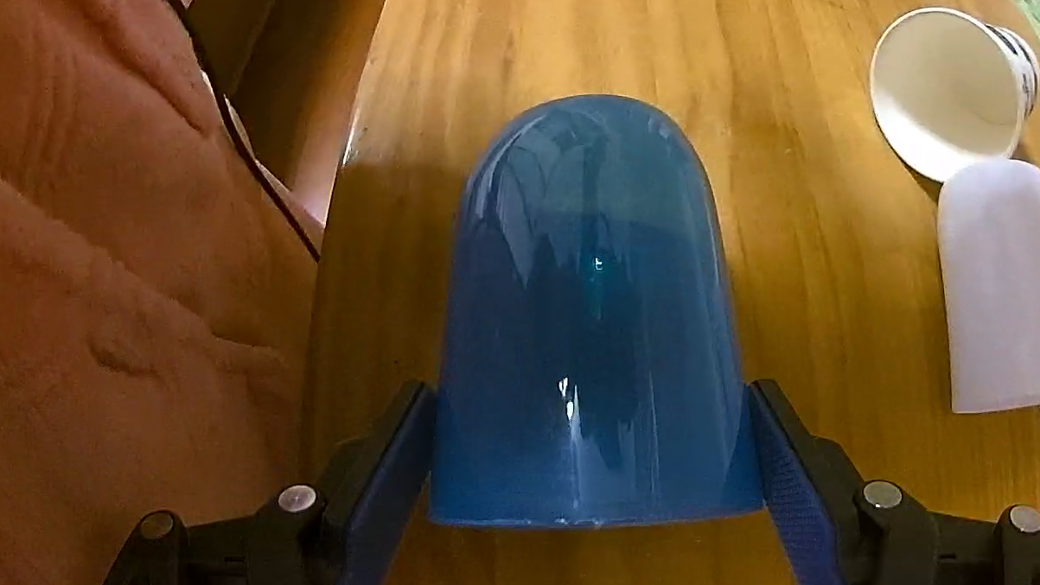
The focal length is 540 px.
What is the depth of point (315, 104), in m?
1.006
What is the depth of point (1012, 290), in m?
0.136
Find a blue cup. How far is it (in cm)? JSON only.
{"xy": [590, 378], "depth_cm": 9.2}
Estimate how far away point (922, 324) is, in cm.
17.6
